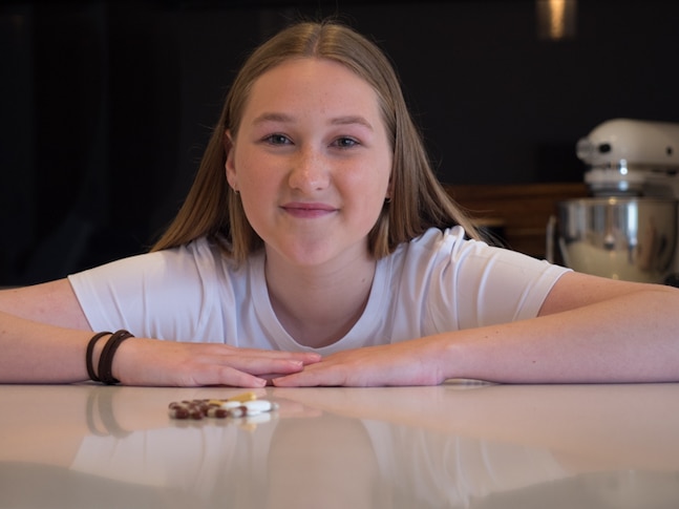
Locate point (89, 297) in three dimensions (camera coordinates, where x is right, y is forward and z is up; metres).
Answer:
(-0.34, 1.39, -0.06)

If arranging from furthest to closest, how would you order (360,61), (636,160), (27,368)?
1. (636,160)
2. (360,61)
3. (27,368)

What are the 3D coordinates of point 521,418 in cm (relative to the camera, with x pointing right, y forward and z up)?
(14, 81, -13)

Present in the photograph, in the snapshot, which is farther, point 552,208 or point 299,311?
point 552,208

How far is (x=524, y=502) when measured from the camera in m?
0.54

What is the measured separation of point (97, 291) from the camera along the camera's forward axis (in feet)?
4.60

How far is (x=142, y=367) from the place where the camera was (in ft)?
3.71

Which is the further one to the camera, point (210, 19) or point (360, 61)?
point (210, 19)

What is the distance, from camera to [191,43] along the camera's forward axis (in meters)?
2.86

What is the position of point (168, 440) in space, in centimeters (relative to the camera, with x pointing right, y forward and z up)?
(-12, 71, -13)

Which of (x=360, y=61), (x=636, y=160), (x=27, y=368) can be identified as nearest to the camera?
(x=27, y=368)

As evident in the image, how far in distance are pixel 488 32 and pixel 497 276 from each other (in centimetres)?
155

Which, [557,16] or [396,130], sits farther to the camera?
[557,16]

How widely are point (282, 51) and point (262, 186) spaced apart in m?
0.21

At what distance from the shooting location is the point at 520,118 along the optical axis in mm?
2744

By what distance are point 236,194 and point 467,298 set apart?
1.24 ft

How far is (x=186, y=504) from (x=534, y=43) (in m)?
2.39

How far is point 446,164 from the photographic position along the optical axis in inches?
109

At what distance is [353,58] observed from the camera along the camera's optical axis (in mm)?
1385

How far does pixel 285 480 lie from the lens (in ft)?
1.91

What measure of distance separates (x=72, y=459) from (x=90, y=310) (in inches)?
30.5

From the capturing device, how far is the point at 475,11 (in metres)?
2.76

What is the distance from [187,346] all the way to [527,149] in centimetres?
178
